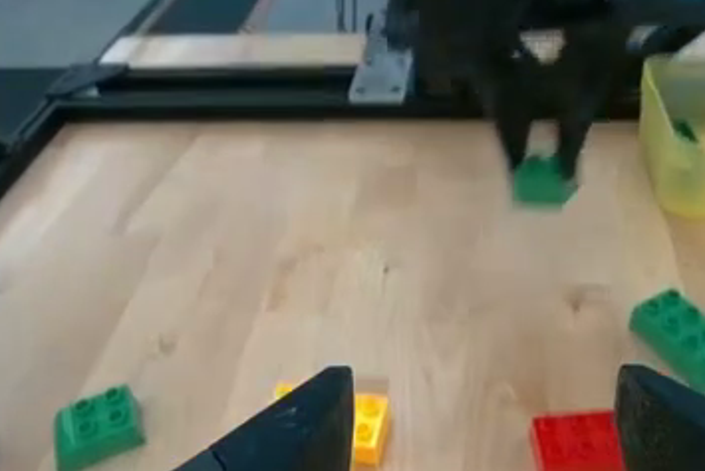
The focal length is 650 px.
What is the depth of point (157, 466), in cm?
35.1
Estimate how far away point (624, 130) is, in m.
0.558
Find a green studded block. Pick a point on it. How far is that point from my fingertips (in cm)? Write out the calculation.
Where the fingertips would meet: at (483, 406), depth ≈ 11.0 cm
Green studded block: at (541, 189), depth ≈ 38.2 cm
Ahead = object depth - fingertip depth = 38.2 - 11.0 = 27.2 cm
Right of the fingertips ≈ 5.9 cm
Down from the fingertips ≈ -8.1 cm
Distance = sqrt(ahead^2 + right^2 + down^2) = sqrt(27.2^2 + 5.9^2 + (-8.1)^2) = 29.0 cm
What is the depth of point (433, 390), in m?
0.377
